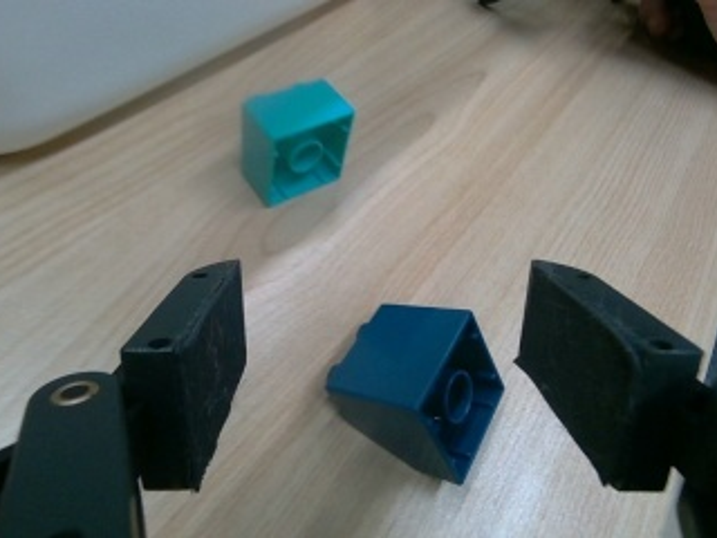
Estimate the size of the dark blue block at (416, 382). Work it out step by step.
Physical size ≈ 4.0 cm
Edge pixels: (387, 448), (450, 309)
Size in pixels = sqrt((450 - 387)^2 + (448 - 309)^2) = 153 px
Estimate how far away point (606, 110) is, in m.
0.238
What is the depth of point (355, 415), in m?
0.127
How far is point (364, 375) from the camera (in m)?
0.123
